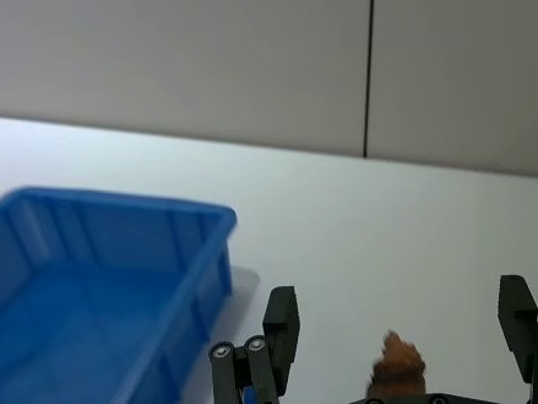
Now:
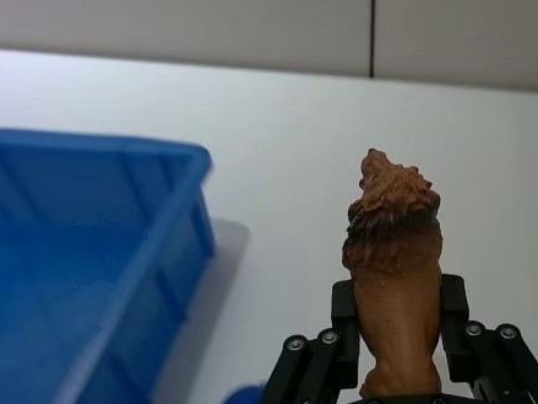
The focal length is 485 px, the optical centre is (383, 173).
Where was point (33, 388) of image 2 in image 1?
[94, 387]
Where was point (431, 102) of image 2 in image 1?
[412, 178]
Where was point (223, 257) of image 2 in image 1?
[237, 295]
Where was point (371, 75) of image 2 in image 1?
[365, 155]
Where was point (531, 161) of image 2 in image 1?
[490, 228]
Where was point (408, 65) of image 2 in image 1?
[395, 147]
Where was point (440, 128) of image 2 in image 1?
[418, 199]
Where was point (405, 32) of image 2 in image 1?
[392, 121]
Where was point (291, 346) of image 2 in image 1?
on the gripper
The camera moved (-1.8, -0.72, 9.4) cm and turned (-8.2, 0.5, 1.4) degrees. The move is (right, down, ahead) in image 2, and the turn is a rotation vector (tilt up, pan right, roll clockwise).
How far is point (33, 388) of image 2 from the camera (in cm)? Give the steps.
In image 1: (94, 387)
Lens distortion: small
With the camera's turn undone = (94, 387) rotated by (8.2, -0.5, -1.4) degrees = (107, 316)
Disparity in x = 107 - 33 = 74 px
Pixels from centre = 107 - 383 = -276 px
Depth = (focal length * move right - pixels from centre * move ahead) / disparity = (485 * (-1.8) - (-276) * 9.4) / 74 = (-873 - (-2594.4)) / 74 = 1721.4 / 74 = 23.3 cm
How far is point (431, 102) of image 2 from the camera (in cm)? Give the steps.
In image 1: (412, 178)
Lens distortion: small
With the camera's turn undone = (412, 178) rotated by (8.2, -0.5, -1.4) degrees = (407, 108)
Disparity in x = 407 - 431 = -24 px
Pixels from centre = 407 - 383 = 24 px
Depth = (focal length * move right - pixels from centre * move ahead) / disparity = (485 * (-1.8) - 24 * 9.4) / (-24) = (-873 - 225.6) / (-24) = -1098.6 / (-24) = 45.8 cm
